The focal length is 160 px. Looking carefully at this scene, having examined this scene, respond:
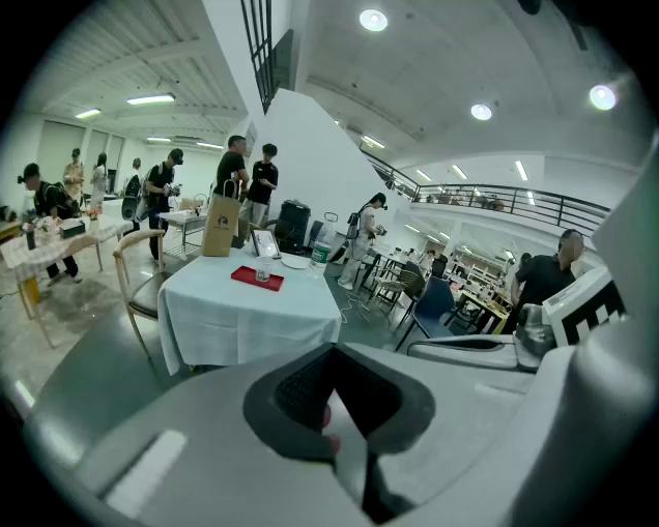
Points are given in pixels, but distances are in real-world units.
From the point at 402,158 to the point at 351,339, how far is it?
4978 mm

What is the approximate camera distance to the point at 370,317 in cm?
193.2

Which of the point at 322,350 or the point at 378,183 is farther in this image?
the point at 378,183

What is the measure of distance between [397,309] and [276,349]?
7.696 feet

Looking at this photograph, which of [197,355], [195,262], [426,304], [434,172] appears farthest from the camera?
[434,172]

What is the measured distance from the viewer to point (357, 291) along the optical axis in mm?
2586

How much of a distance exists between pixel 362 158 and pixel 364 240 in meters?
2.437

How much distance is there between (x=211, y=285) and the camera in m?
0.460

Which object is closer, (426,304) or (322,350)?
(322,350)

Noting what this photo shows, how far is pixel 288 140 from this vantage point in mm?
2789

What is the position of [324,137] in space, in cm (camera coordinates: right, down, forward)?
(-11.2, -283.3, 295.3)

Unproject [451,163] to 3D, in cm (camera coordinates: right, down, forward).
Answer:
(302.9, -253.5, 292.2)

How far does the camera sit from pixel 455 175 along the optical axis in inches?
127.57

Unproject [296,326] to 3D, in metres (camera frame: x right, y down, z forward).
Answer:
(-0.109, 0.211, 0.494)

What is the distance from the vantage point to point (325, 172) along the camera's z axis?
3.219 meters

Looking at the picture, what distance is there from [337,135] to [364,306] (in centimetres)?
369.2

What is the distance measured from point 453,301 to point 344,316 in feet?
3.967

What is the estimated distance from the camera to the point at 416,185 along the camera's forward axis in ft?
15.056

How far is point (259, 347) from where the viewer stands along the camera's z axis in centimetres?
48.3

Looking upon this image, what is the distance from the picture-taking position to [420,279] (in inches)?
64.65

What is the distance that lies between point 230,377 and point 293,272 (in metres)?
0.748

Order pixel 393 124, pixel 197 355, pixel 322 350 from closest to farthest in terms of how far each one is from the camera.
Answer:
pixel 322 350 → pixel 197 355 → pixel 393 124

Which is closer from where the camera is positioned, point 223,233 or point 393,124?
point 223,233
